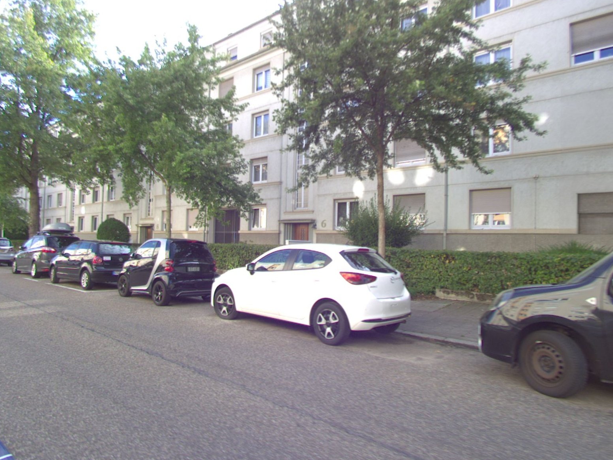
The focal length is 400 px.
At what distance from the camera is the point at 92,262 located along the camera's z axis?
1089cm

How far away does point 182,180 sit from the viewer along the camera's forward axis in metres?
15.3

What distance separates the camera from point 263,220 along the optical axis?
2601 centimetres

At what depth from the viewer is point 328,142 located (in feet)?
36.7

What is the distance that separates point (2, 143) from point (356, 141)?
29.4m

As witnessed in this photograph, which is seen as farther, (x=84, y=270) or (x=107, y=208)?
(x=107, y=208)

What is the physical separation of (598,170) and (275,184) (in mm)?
15807

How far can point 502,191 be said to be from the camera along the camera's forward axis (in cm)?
1688

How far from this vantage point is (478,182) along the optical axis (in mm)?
17325

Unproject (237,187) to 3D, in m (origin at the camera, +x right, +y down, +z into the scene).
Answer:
(-3.28, -1.96, 18.44)

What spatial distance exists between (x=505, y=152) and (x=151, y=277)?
14836 millimetres

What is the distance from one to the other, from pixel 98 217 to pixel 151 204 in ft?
31.6

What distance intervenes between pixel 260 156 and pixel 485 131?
56.8ft

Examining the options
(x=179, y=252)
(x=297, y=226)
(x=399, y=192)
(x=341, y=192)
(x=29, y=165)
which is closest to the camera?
(x=179, y=252)

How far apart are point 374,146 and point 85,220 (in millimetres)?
40118

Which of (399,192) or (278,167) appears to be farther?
(278,167)

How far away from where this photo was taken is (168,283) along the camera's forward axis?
859cm

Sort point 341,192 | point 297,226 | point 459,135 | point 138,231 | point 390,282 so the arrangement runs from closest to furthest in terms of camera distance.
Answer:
1. point 390,282
2. point 459,135
3. point 341,192
4. point 297,226
5. point 138,231

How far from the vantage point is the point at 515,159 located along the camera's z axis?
1644cm

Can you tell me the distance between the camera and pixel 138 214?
35.3m

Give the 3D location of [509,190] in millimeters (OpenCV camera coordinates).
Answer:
(8345, -1591, 16733)

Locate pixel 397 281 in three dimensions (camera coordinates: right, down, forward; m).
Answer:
(1.35, 0.75, 5.99)
